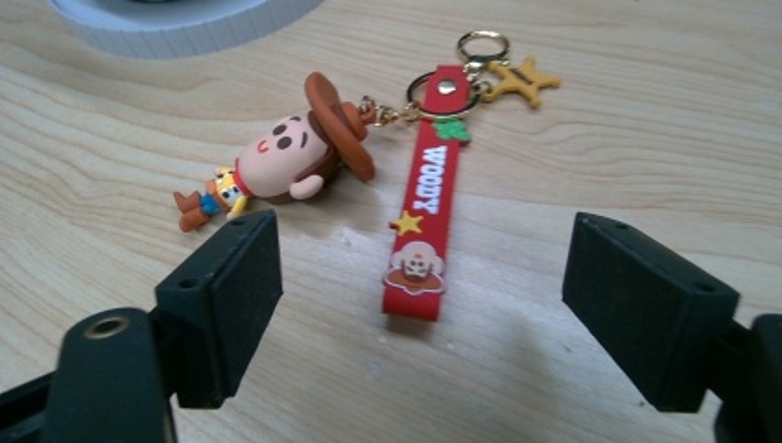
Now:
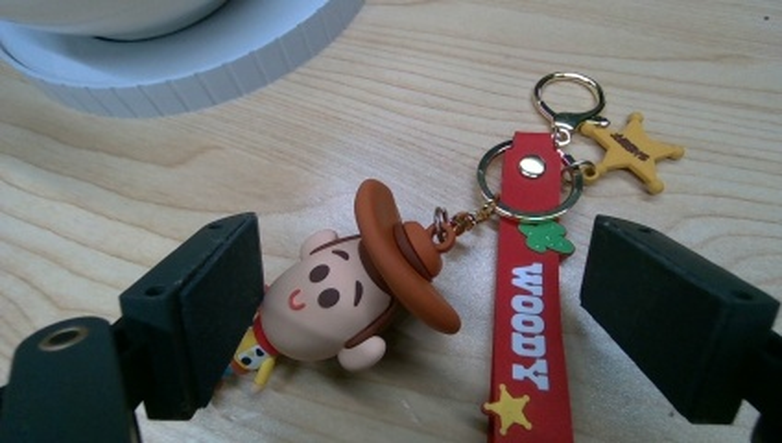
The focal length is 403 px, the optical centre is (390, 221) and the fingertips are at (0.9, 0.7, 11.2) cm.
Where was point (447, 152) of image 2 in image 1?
[389, 82]
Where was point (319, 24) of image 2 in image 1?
out of view
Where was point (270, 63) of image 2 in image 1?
[261, 20]
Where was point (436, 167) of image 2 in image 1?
[379, 91]
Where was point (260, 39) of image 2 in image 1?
[255, 1]
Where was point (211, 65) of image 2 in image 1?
[216, 17]
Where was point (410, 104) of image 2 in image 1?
[365, 51]
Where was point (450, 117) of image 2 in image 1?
[395, 60]
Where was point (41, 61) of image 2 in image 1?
[87, 15]
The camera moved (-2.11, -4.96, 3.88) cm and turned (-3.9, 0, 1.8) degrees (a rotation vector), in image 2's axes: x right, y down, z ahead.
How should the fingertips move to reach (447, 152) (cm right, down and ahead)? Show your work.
Match in image 1: (389, 82)
Lens distortion: small
With the camera's turn undone = (389, 82) rotated by (3.9, 0, -1.8) degrees = (384, 51)
Shift in y = 51 - 152 = -101 px
Pixels from centre = 51 - 221 = -170 px
Depth = (focal length * move down - pixels from centre * move ahead) / shift = (403 * (-4.96) - (-170) * 3.88) / (-101) = (-1998.88 - (-659.6)) / (-101) = -1339.28 / (-101) = 13.3 cm
Right of the camera = (x - centre x) * depth / focal length = (447 - 390) * 13.3 / 403 = 1.9 cm
Down from the camera = (y - centre y) * depth / focal length = (152 - 221) * 13.3 / 403 = -2.3 cm
Offset = (right, down, depth) - fingertips = (1.9, -2.3, 13.3) - (0.9, 0.7, 11.2) = (1.0, -3.0, 2.1) cm
Would the fingertips close on that exact spot? no
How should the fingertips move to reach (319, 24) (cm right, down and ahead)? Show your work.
Match in image 1: out of view, so can't triangulate
Estimated depth ~ 15.0 cm
Right of the camera = (x - centre x) * depth / focal length = (319 - 390) * 15.0 / 403 = -2.6 cm
Down from the camera = (y - centre y) * depth / focal length = (24 - 221) * 15.0 / 403 = -7.3 cm
Offset = (right, down, depth) - fingertips = (-2.6, -7.3, 15.0) - (0.9, 0.7, 11.2) = (-3.5, -8.0, 3.8) cm
Would the fingertips close on that exact spot? no
